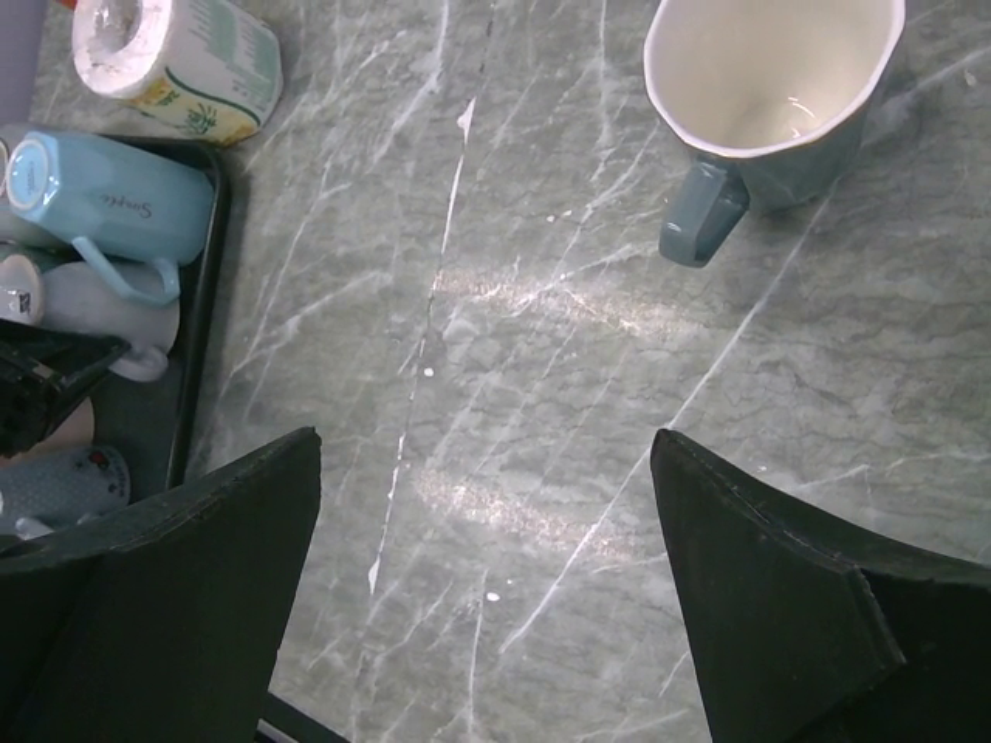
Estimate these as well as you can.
Operator: Relative to the handle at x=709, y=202, is the blue mug farther from or closer to the camera?
Robot: Farther
Operator: Should the gripper translate right or left in the image frame to increase separation from the blue mug?
Robot: Right
Operator: With respect to the blue mug, is the handle on the right or the left as seen in the photo?
Robot: Right
